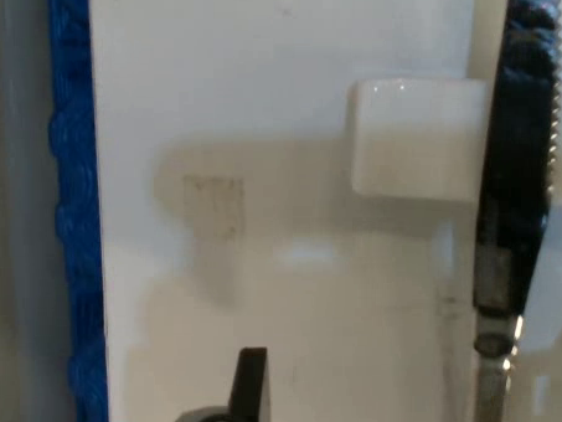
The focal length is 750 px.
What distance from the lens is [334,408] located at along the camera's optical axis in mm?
230

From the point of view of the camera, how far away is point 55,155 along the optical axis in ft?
1.50

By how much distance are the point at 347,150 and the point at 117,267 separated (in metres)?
0.08

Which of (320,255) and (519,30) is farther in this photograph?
(320,255)

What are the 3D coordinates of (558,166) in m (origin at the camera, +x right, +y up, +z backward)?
(0.071, 0.011, -0.192)

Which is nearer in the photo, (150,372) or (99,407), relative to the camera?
(150,372)

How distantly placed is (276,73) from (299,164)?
0.088 feet

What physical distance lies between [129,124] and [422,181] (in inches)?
3.55

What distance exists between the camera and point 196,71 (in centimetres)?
22.3

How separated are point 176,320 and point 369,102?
0.09 metres

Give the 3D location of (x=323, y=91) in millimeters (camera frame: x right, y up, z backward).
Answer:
(12, 34, -216)

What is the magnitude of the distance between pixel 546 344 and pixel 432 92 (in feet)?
0.26

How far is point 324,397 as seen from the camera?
0.23 metres

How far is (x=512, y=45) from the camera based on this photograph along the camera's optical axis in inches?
7.35

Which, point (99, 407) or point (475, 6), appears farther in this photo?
point (99, 407)

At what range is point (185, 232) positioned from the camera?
0.759ft

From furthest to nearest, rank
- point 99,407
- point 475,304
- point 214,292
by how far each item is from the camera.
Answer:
point 99,407 > point 214,292 > point 475,304

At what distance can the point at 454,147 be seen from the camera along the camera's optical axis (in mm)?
201

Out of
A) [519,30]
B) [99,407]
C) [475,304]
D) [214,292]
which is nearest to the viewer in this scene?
[519,30]

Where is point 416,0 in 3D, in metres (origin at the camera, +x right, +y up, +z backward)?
(0.037, 0.057, -0.206)

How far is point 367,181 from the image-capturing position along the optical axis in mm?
207

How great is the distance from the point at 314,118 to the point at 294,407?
90 millimetres

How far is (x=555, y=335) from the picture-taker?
0.696 ft
